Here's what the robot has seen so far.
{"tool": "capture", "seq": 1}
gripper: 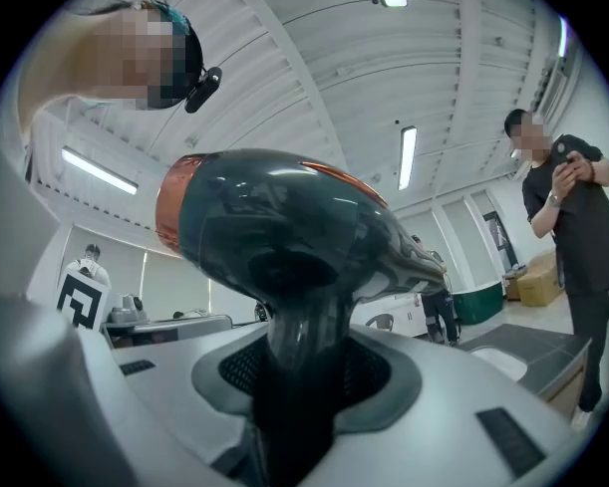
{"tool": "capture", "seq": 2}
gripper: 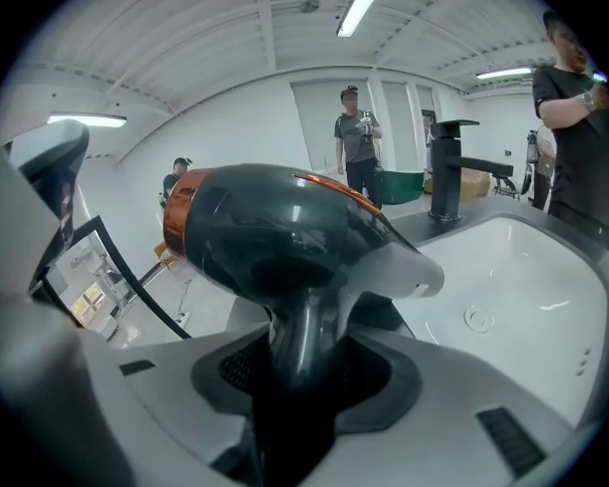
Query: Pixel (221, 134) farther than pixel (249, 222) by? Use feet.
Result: Looks like 6.6 feet.
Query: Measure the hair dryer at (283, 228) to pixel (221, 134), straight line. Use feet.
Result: I get 10.2 feet.
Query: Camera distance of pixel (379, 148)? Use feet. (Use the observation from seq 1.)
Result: Approximately 5.9 feet.
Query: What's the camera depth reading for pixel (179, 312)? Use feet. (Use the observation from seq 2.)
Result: It's 4.2 feet away.
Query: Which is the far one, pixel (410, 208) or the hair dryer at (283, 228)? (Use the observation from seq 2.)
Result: That's pixel (410, 208).
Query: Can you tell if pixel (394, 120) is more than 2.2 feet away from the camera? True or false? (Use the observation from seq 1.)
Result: True.
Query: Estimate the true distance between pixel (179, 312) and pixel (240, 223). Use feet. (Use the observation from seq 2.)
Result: It comes to 6.5 feet.
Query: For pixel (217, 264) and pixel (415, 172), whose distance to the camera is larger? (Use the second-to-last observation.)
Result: Pixel (415, 172) lies farther out.
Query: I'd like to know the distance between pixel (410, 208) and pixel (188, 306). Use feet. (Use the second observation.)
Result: Around 11.3 feet.
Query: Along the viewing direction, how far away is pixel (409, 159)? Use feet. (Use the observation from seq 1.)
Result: Pixel (409, 159) sits about 5.2 feet away.
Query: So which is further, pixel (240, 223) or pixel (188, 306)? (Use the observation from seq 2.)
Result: Pixel (188, 306), it's more distant.
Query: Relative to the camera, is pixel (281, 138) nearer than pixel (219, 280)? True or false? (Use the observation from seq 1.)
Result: False.
